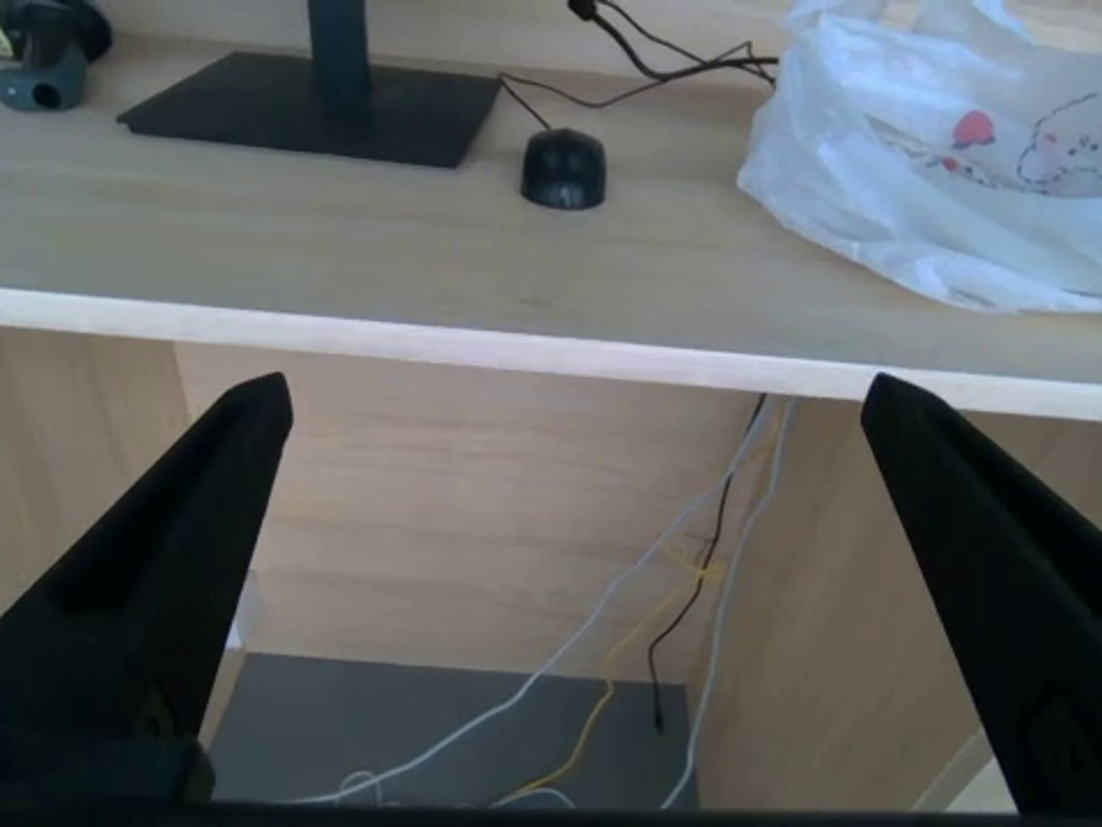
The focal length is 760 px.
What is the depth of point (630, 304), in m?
0.356
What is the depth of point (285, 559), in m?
1.153
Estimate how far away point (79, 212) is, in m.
0.392
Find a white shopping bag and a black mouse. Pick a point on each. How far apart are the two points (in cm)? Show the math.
White shopping bag: pixel (1025, 173), depth ≈ 54.0 cm
Black mouse: pixel (565, 152), depth ≈ 45.6 cm
Gap in the image plane ≈ 33.4 cm
Depth gap = 54.0 - 45.6 = 8.4 cm
Straight-line distance = √(gap in the image plane² + depth gap²) = √(33.4² + 8.4²) = 34.4 cm
